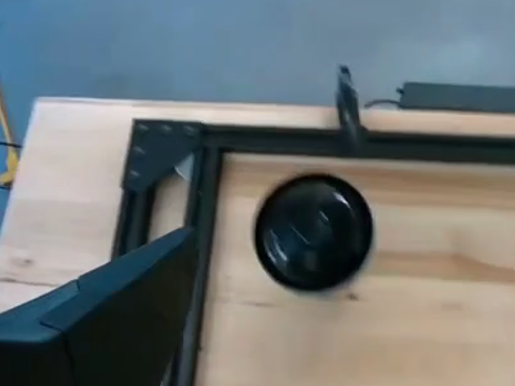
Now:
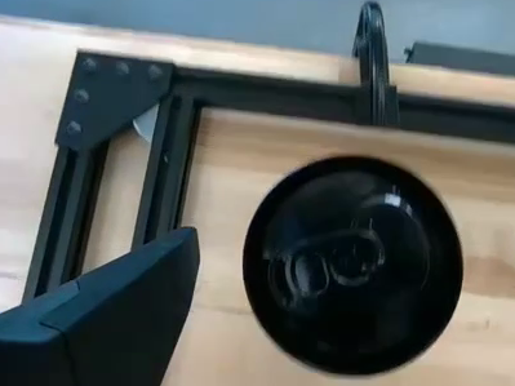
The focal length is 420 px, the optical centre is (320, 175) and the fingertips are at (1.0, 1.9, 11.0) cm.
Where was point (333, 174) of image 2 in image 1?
[305, 189]
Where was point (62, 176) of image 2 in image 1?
[126, 211]
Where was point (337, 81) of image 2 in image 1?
[324, 126]
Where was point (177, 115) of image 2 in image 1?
[207, 160]
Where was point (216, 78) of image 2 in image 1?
[233, 131]
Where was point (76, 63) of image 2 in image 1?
[133, 128]
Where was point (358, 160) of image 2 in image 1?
[316, 176]
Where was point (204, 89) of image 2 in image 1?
[225, 140]
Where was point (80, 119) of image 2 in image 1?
[138, 168]
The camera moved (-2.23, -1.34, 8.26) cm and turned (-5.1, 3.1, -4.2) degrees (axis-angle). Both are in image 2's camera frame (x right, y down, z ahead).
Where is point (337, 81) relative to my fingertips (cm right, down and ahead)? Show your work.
Match in image 1: (324, 126)
Lens distortion: small
Without the rotation = (324, 126) rotated by (5.1, -3.1, 4.2) degrees = (306, 87)
Shift in x = 306 − 337 = -31 px
Pixels from centre = 306 − 320 = -14 px
Depth = (focal length × move right − pixels from centre × move ahead) ÷ shift = (420 × (-2.23) − (-14) × 8.26) ÷ (-31) = (-936.6 − (-115.64)) ÷ (-31) = -820.96 ÷ (-31) = 26.5 cm
Right of the camera = (x − centre x) × depth ÷ focal length = (337 − 320) × 26.5 ÷ 420 = 1.1 cm
Down from the camera = (y − centre y) × depth ÷ focal length = (81 − 175) × 26.5 ÷ 420 = -5.9 cm
Offset = (right, down, depth) − fingertips = (1.1, -5.9, 26.5) − (1.0, 1.9, 11.0) = (0.1, -7.8, 15.5) cm
Between the fingers? no
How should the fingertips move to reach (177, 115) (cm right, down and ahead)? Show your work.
Match in image 1: (207, 160)
Lens distortion: small
Without the rotation = (207, 160) rotated by (5.1, -3.1, 4.2) degrees = (184, 113)
Shift in x = 184 − 177 = 7 px, too small to triangulate
Depth by eye ≈ 25.2 cm
Right of the camera = (x − centre x) × depth ÷ focal length = (177 − 320) × 25.2 ÷ 420 = -8.6 cm
Down from the camera = (y − centre y) × depth ÷ focal length = (115 − 175) × 25.2 ÷ 420 = -3.6 cm
Offset = (right, down, depth) − fingertips = (-8.6, -3.6, 25.2) − (1.0, 1.9, 11.0) = (-9.6, -5.5, 14.2) cm
Between the fingers? no
